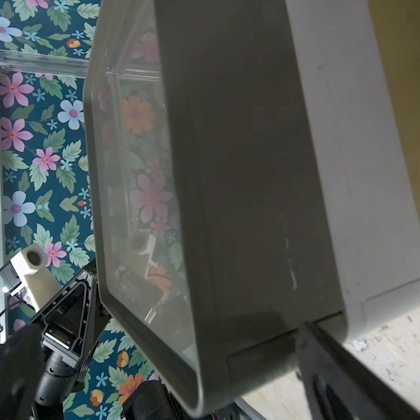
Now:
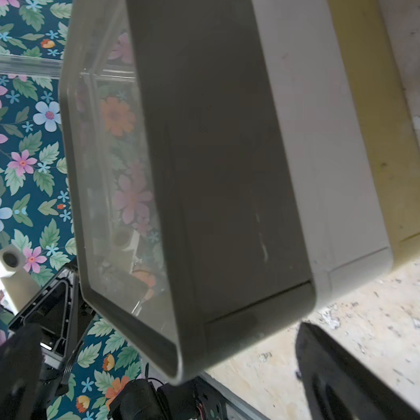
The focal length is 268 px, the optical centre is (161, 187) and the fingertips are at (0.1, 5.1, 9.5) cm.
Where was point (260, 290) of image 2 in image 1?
[287, 320]
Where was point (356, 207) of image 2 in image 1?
[394, 231]
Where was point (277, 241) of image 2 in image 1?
[306, 267]
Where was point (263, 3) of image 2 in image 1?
[296, 6]
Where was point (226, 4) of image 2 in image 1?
[255, 5]
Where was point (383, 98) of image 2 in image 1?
out of view
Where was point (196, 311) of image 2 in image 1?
[217, 325]
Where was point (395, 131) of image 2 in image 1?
out of view
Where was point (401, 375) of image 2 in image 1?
out of view
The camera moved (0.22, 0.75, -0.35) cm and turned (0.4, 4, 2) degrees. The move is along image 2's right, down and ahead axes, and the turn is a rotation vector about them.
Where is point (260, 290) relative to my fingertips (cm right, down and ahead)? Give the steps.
Match in image 1: (287, 320)
Lens distortion: small
With the camera's turn undone = (287, 320) rotated by (-0.4, -4, -2) degrees = (270, 314)
Parallax in y = 314 - 290 = 24 px
Pixels from centre = 314 - 187 = 127 px
Depth = (focal length * move down - pixels from centre * move ahead) / parallax = (268 * 0.75 - 127 * (-0.35)) / 24 = (201 - (-44.45)) / 24 = 245.45 / 24 = 10.2 cm
Right of the camera ≈ 3.8 cm
Down from the camera ≈ 3.7 cm
From the fingertips = (right, down, depth) - fingertips = (3.8, 3.7, 10.2) - (0.1, 5.1, 9.5) = (3.7, -1.4, 0.7) cm
If I closed now, would that point be between the fingertips? maybe
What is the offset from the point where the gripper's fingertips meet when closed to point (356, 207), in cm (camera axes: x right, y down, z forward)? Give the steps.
Match in image 1: (394, 231)
Lens distortion: small, but non-square pixels can throw off triangulation
Depth ≈ 14.6 cm
Right of the camera = (x - centre x) * depth / focal length = (356 - 161) * 14.6 / 268 = 10.6 cm
Down from the camera = (y - centre y) * depth / focal length = (207 - 187) * 14.6 / 268 = 1.1 cm
From the fingertips = (right, down, depth) - fingertips = (10.6, 1.1, 14.6) - (0.1, 5.1, 9.5) = (10.5, -4.0, 5.1) cm
If I closed now, would that point be between the fingertips? no
